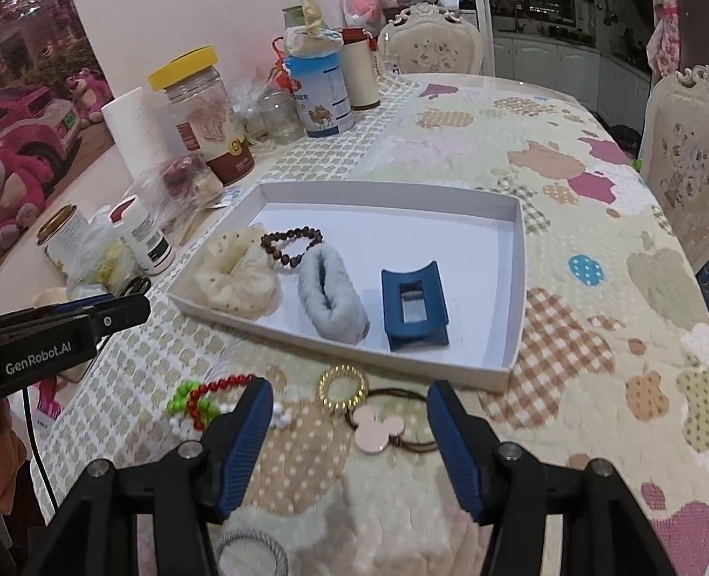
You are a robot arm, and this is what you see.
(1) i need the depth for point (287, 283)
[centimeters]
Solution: Its depth is about 32.8 centimeters.
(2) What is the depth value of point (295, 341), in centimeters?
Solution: 25.9 centimeters or so.
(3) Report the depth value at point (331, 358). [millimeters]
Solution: Maybe 263 millimeters.
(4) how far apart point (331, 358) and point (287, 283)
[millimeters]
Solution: roughly 102 millimeters
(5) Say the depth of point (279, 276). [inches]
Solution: 13.2 inches from the camera.
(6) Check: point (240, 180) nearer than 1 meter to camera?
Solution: Yes
